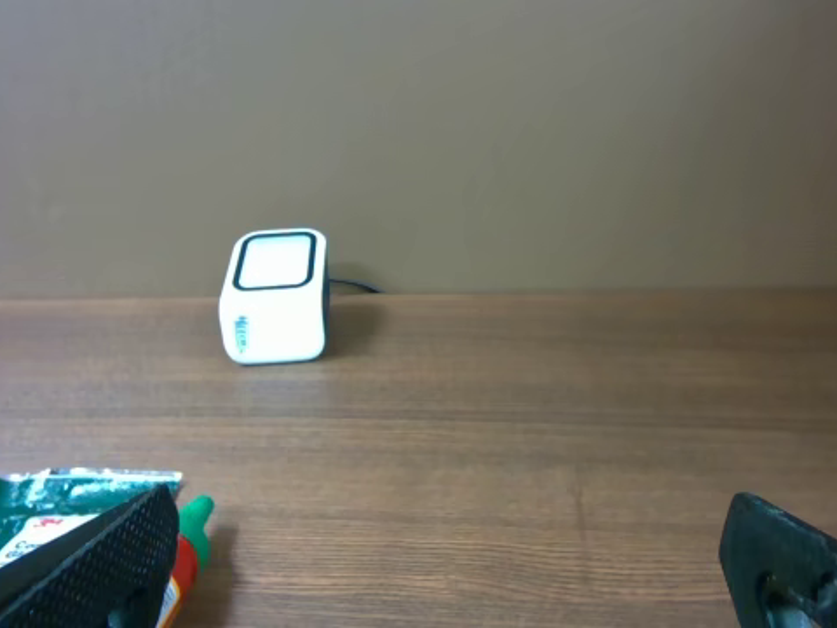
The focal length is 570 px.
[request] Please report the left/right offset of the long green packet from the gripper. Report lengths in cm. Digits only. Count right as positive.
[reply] -27.2
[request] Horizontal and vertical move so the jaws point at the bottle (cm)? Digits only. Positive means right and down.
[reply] [-13.5, 16.6]
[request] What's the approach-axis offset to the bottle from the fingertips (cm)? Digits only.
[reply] 14.4
